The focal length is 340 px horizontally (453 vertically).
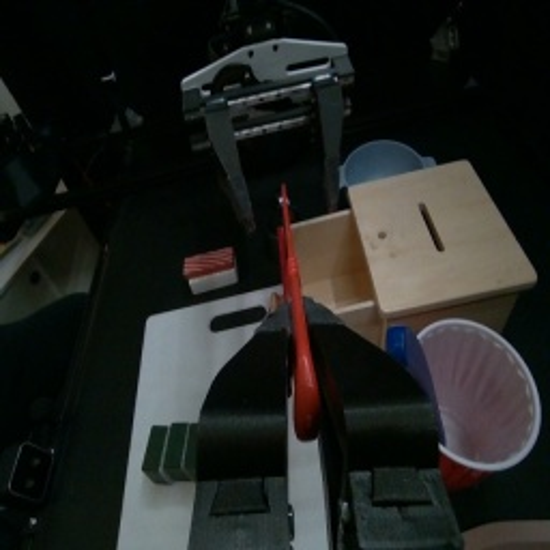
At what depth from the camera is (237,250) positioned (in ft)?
1.744

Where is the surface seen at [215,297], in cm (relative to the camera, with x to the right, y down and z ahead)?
(-8.9, 2.4, 48.7)

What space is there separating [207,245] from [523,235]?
0.470 m

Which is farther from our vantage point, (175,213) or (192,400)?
(175,213)

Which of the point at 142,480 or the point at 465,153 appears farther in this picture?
the point at 465,153

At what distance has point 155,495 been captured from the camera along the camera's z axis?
36.0 centimetres

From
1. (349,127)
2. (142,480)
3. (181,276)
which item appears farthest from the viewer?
(349,127)

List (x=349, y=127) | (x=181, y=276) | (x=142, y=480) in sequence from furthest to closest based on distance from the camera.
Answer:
1. (x=349, y=127)
2. (x=181, y=276)
3. (x=142, y=480)

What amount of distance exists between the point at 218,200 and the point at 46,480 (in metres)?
0.386

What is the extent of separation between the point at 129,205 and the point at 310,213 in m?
0.340

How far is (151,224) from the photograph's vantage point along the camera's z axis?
591 mm

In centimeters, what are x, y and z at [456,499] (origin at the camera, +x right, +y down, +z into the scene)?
(17.3, 16.2, 32.1)

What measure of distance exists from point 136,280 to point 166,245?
0.212 feet

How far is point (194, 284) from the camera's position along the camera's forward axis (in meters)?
0.484

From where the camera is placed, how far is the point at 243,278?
50.0 centimetres

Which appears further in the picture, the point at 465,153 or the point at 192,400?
the point at 465,153

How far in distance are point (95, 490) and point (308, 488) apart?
236 millimetres

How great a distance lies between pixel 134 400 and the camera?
0.421 m

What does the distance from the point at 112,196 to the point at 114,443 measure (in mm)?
393

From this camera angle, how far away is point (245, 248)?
0.530 m

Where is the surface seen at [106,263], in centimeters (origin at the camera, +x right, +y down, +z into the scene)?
(-28.4, -1.6, 55.6)

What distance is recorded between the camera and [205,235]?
1.834 ft

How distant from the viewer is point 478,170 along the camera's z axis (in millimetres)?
556
